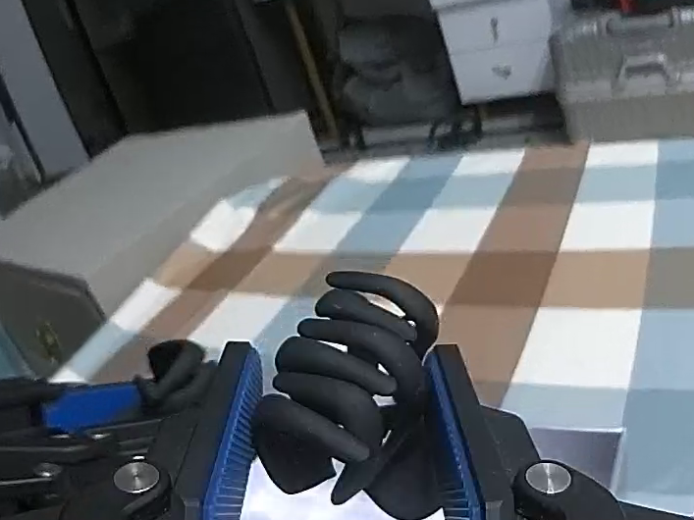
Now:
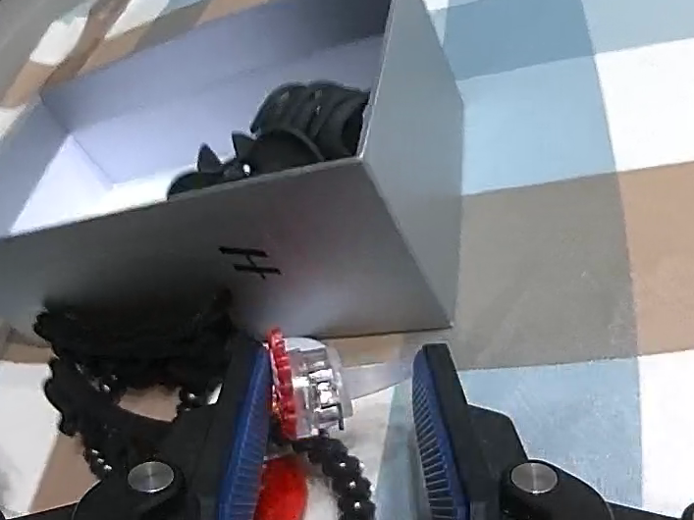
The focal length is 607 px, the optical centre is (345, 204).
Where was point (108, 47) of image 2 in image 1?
[277, 264]
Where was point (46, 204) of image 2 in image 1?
hidden
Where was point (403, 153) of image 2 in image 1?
out of view
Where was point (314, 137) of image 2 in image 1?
out of view
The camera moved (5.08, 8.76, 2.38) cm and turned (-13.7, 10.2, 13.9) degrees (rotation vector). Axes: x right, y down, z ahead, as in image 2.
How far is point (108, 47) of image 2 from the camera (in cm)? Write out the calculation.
Match in image 1: (277, 264)
Lens distortion: too large to triangulate
Depth by eye ≈ 46.7 cm
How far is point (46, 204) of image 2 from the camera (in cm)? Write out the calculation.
Match in image 1: hidden, so can't triangulate
Depth by eye ≈ 24.8 cm
